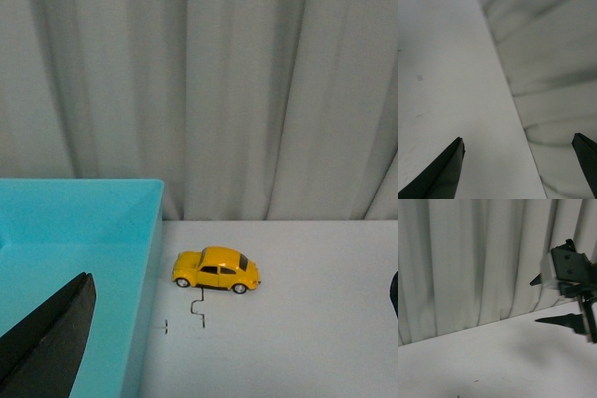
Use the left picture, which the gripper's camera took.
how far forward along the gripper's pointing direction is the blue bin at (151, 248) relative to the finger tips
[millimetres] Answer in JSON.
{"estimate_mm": 212}
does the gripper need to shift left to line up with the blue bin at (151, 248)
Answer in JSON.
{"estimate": true}
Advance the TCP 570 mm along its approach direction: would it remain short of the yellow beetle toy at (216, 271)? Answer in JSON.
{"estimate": false}
